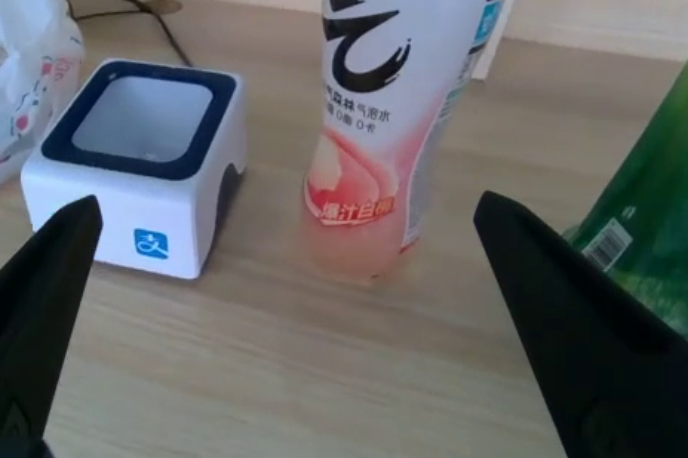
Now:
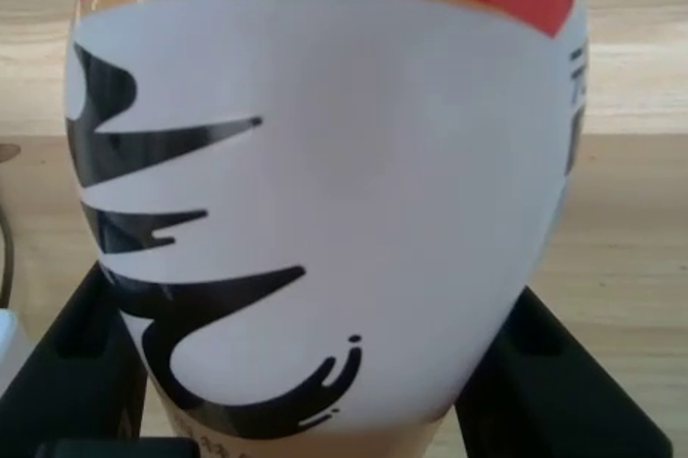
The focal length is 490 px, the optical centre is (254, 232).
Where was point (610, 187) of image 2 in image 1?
[655, 92]
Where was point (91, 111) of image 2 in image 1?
out of view
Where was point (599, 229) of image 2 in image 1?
[631, 117]
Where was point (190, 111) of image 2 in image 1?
out of view
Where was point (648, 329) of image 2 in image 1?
hidden
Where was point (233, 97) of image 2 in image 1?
out of view
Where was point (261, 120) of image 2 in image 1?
out of view
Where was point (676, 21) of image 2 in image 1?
out of view
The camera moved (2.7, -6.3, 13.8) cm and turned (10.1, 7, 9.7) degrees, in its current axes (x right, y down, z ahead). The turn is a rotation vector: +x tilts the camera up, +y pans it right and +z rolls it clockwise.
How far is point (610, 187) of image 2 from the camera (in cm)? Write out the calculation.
In image 1: (655, 92)
Lens distortion: small
Corrected for the turn = (655, 92) rotated by (-10.1, -7, -9.7) degrees = (532, 137)
Parallax in x = 532 - 610 = -78 px
Pixels from centre = 532 - 254 = 278 px
Depth = (focal length * move right - pixels from centre * move ahead) / parallax = (490 * 2.7 - 278 * 13.8) / (-78) = (1323 - 3836.4) / (-78) = -2513.4 / (-78) = 32.2 cm
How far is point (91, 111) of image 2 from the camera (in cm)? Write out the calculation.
In image 1: out of view, so can't triangulate
Depth ≈ 6.2 cm
